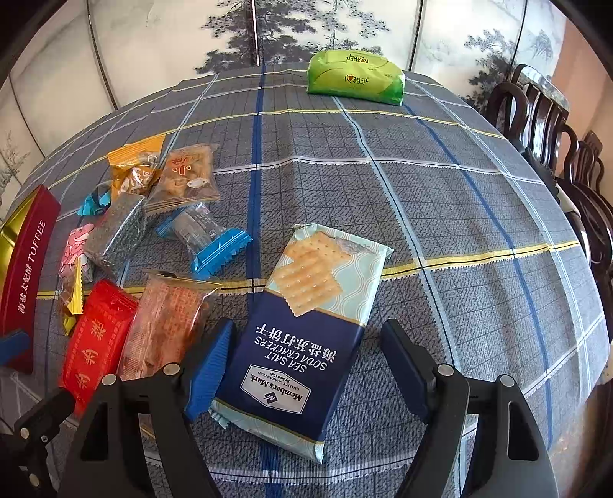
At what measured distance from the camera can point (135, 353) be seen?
0.307ft

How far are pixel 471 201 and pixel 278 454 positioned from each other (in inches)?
9.35

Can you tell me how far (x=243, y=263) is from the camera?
140 millimetres

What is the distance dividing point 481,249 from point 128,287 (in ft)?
0.863

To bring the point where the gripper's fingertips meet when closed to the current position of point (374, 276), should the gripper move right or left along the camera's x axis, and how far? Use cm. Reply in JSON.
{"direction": "right", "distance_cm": 3.4}

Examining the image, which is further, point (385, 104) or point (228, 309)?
point (385, 104)

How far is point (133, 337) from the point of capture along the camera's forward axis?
0.318 feet

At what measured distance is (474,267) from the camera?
141 mm

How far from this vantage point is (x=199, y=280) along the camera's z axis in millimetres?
126

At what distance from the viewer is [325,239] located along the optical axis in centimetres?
13.2

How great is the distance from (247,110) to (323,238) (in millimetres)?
227

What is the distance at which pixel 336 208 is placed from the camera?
6.40 inches

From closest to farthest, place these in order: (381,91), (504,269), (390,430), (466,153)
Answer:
(390,430) → (504,269) → (466,153) → (381,91)

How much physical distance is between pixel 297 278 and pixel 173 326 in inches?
2.75

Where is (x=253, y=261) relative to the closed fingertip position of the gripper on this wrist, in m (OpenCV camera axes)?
(-0.034, -0.036, 0.012)

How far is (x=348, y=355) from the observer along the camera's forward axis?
0.327 feet

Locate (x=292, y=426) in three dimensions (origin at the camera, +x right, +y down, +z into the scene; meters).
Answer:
(-0.006, 0.072, 0.084)

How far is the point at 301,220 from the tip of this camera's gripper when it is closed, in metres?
0.069

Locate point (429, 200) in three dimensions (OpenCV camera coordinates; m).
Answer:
(0.099, -0.048, 0.170)

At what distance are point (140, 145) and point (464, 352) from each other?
295mm

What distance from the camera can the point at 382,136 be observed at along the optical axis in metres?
0.214

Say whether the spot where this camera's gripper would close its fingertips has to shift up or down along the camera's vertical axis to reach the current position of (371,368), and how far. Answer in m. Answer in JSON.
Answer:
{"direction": "down", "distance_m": 0.020}

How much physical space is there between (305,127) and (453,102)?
0.344m

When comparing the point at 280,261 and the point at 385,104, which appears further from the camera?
the point at 385,104

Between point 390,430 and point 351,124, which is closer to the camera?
point 390,430

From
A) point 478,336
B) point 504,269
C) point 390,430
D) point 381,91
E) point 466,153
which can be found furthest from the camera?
point 381,91

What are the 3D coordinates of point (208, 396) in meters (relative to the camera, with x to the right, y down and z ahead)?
(-0.039, 0.054, 0.077)
